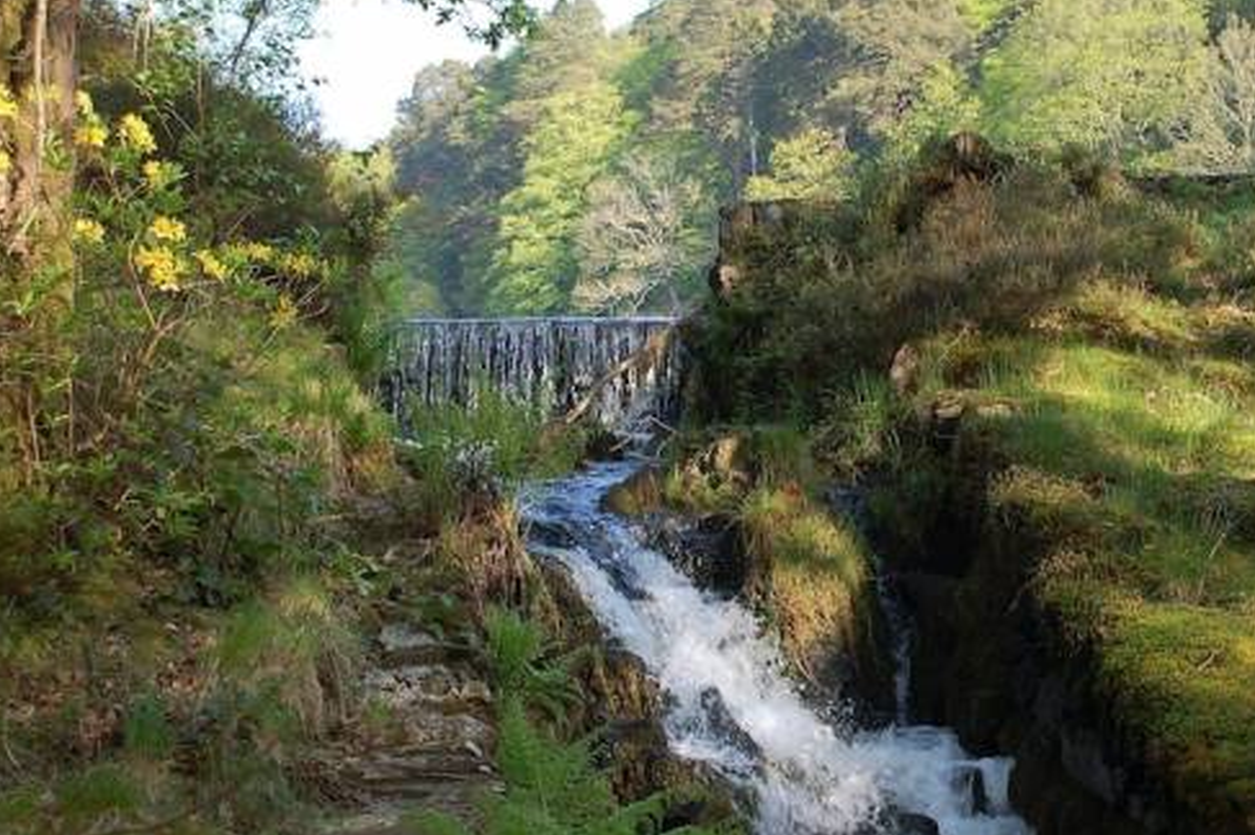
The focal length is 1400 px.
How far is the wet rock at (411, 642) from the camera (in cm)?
615.2
